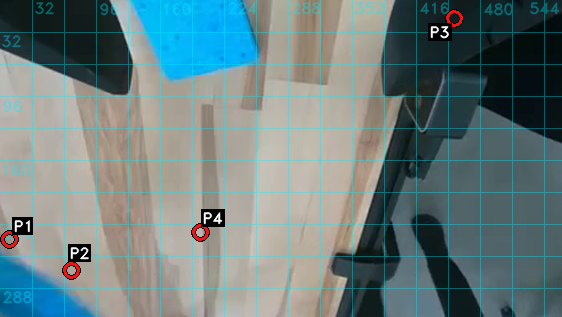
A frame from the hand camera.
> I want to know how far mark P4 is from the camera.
382 mm
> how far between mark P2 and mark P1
63 mm
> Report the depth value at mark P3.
67 mm
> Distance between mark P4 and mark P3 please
344 mm
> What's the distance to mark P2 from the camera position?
416 mm
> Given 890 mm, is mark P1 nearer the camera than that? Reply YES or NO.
YES
